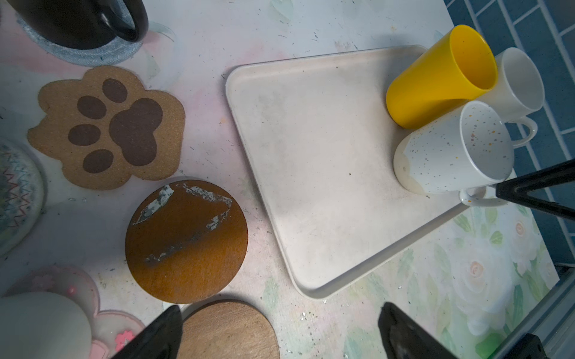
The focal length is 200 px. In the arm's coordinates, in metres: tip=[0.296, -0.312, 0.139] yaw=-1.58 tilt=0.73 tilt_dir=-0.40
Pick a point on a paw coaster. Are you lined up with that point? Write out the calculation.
Paw coaster: at (110, 127)
Where the gripper would land if lowered straight down: (240, 273)
Error right in the picture ≈ -0.128 m
Error up in the picture ≈ 0.130 m
Picture right, in the arm's axes = (cos(yaw), sin(yaw)) = (cos(-1.58), sin(-1.58)) = (-0.009, -1.000)
Picture up, in the arm's axes = (-sin(yaw), cos(yaw)) = (1.000, -0.009)
Move = error right · picture right + error up · picture up = -0.128 · (-0.009, -1.000) + 0.130 · (1.000, -0.009) = (0.131, 0.127) m
Goal = tip + move = (0.296, -0.312) + (0.131, 0.127) = (0.427, -0.185) m
Distance to move = √(0.131² + 0.127²) = 0.182 m
Lined up (within 0.02 m)? 0.182 ≥ 0.02, so no
